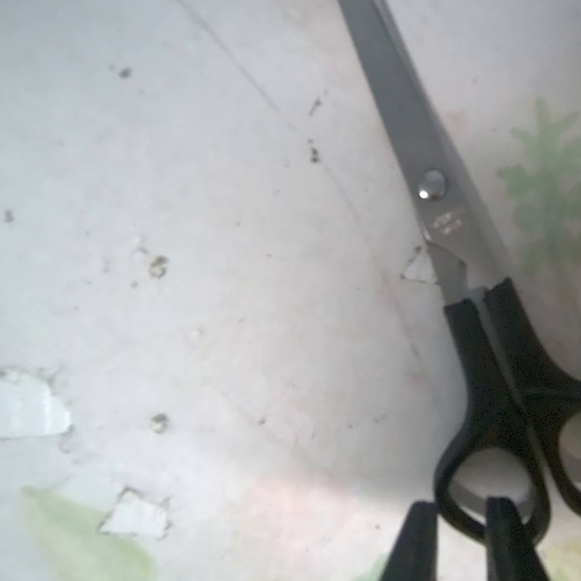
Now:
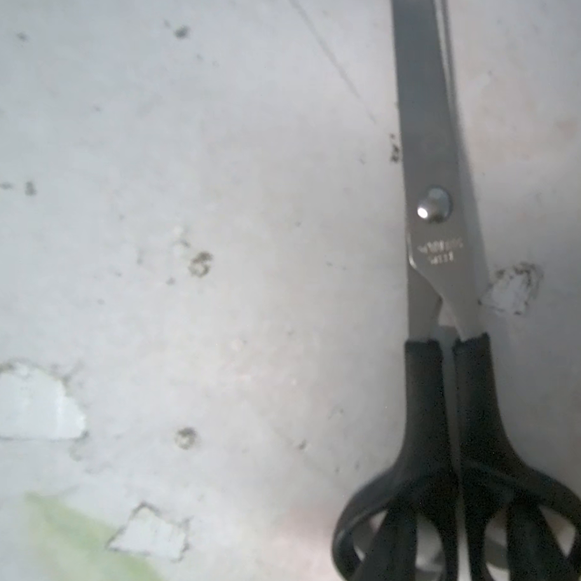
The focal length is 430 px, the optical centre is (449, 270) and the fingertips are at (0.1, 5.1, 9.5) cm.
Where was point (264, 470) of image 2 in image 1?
[231, 447]
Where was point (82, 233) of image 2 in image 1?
[55, 250]
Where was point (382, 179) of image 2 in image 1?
[306, 178]
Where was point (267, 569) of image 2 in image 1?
[243, 540]
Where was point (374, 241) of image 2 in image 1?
[305, 231]
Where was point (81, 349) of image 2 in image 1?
[62, 352]
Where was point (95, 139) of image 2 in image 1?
[61, 169]
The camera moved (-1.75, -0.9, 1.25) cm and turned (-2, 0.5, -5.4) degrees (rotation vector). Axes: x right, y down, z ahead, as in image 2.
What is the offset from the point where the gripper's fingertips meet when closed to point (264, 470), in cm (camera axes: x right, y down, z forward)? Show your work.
Same point in image 1: (231, 447)
Lens distortion: small
Corrected for the turn = (231, 447) rotated by (2, -0.5, 5.4) degrees = (214, 409)
Shift in y = 409 - 470 = -61 px
Pixels from centre = 409 - 270 = 139 px
Depth = (focal length · move down - pixels from centre · move ahead) / shift = (430 · (-0.9) - 139 · 1.25) / (-61) = (-387 - 173.75) / (-61) = -560.75 / (-61) = 9.2 cm
Right of the camera ≈ -4.0 cm
Down from the camera ≈ 4.0 cm
Offset = (right, down, depth) - fingertips = (-4.0, 4.0, 9.2) - (0.1, 5.1, 9.5) = (-4.1, -1.1, -0.3) cm
Would closing now pinch that exact spot? maybe
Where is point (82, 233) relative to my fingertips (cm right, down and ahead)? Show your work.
Same point in image 1: (55, 250)
Lens distortion: small
Corrected for the turn = (55, 250) rotated by (2, -0.5, 5.4) degrees = (51, 197)
Shift in y = 197 - 233 = -36 px
Pixels from centre = 197 - 270 = -73 px
Depth = (focal length · move down - pixels from centre · move ahead) / shift = (430 · (-0.9) - (-73) · 1.25) / (-36) = (-387 - (-91.25)) / (-36) = -295.75 / (-36) = 8.2 cm
Right of the camera = (x - centre x) · depth / focal length = (82 - 449) · 8.2 / 430 = -7.0 cm
Down from the camera = (y - centre y) · depth / focal length = (233 - 270) · 8.2 / 430 = -0.7 cm
Offset = (right, down, depth) - fingertips = (-7.0, -0.7, 8.2) - (0.1, 5.1, 9.5) = (-7.1, -5.8, -1.3) cm
Would closing now pinch that exact spot? no
